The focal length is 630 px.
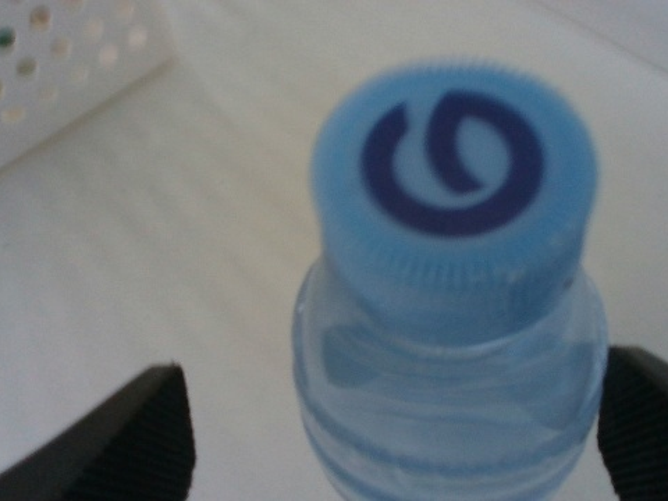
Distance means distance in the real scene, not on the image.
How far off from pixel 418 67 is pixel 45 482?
0.732 ft

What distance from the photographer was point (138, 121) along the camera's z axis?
27.1 cm

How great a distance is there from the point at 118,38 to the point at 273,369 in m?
0.16

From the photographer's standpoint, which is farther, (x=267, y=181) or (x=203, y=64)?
(x=203, y=64)

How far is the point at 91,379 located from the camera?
0.22 m

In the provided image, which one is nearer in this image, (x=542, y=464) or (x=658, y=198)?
(x=542, y=464)

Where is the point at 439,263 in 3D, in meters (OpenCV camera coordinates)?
(0.037, 0.005, 0.223)

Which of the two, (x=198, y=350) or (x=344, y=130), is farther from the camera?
(x=344, y=130)

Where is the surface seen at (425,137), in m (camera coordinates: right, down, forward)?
(0.036, -0.045, 0.249)

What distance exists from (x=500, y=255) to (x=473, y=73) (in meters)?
0.09

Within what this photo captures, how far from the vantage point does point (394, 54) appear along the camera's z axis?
0.877ft

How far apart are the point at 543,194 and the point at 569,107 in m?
0.04

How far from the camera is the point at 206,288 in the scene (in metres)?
0.23

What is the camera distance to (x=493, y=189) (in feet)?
0.77

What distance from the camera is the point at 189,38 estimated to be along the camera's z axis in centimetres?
29.1

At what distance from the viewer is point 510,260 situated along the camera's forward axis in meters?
0.22

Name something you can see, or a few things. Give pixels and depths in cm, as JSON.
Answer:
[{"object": "bottle", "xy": [454, 209], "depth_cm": 23.3}]

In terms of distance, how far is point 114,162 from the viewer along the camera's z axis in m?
0.26
